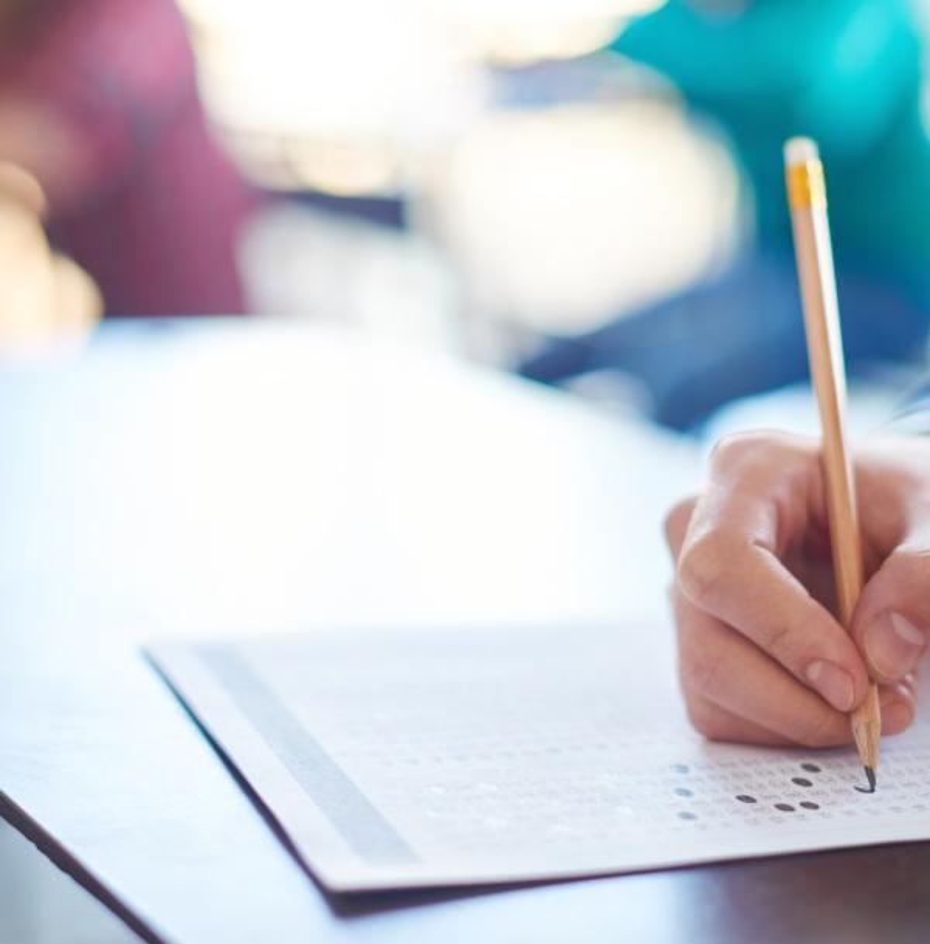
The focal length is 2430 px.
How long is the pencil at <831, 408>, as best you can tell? Around 17.5 centimeters long.
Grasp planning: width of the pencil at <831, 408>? Looks like 0.6 centimeters.
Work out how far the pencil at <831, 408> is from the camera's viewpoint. Looks like 64.4 centimeters.
